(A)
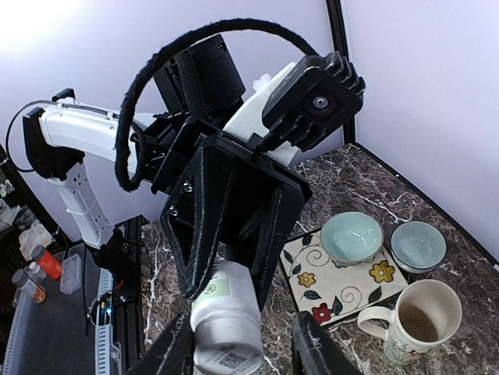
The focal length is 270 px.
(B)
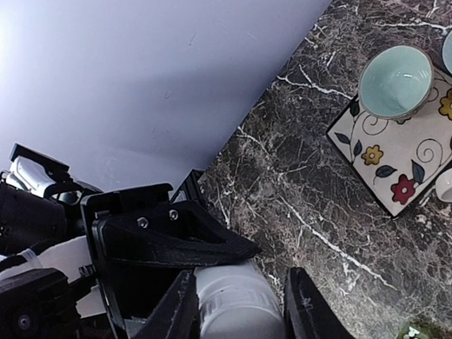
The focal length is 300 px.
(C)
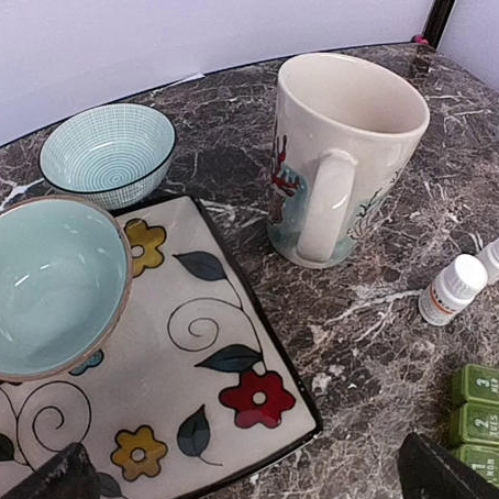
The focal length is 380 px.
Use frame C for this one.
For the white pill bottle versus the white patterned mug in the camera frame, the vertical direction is down.
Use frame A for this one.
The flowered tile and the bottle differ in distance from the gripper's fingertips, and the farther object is the flowered tile.
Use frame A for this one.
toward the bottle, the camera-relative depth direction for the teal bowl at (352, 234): closer
